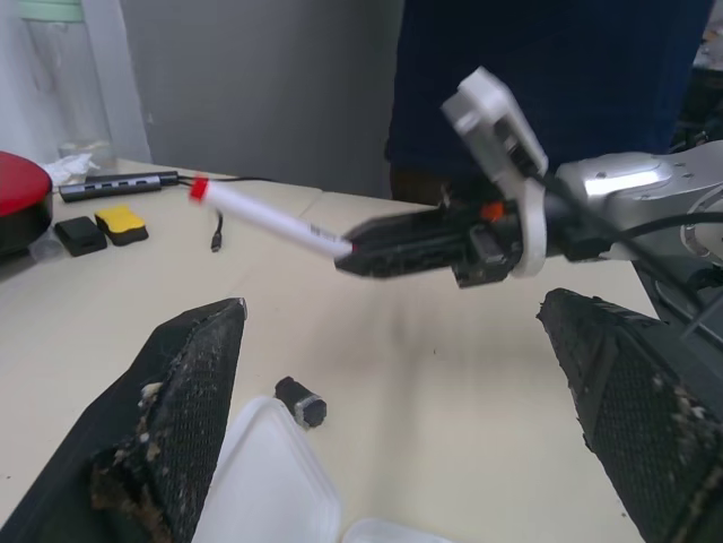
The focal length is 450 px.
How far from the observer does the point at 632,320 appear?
0.078 metres

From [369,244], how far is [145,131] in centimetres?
74.7

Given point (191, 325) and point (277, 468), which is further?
point (277, 468)

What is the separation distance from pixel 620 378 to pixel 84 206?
2.062 ft

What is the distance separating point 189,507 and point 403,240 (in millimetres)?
188

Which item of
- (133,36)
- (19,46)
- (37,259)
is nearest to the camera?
(37,259)

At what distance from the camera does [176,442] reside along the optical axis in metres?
0.065

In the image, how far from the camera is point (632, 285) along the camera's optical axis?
0.453m

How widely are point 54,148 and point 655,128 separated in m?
0.800

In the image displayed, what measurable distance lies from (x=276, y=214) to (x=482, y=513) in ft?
0.641

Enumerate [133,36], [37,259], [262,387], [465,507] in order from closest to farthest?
1. [465,507]
2. [262,387]
3. [37,259]
4. [133,36]

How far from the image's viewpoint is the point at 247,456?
0.176 metres

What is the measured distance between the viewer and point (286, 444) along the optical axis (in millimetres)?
197

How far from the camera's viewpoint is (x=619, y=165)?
0.834 ft

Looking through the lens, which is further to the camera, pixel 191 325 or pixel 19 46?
pixel 19 46

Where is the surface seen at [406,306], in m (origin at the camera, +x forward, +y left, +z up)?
(0.401, -0.040, -0.029)

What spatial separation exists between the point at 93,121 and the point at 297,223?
1.789ft

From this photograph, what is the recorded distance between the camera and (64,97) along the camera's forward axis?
1.935 ft

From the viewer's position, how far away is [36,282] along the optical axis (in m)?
0.414

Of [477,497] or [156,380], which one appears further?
[477,497]

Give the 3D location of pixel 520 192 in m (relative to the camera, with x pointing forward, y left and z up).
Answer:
(0.222, -0.079, 0.040)

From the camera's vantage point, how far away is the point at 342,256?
0.242 m

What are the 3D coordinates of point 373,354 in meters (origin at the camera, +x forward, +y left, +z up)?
(0.345, -0.009, -0.063)
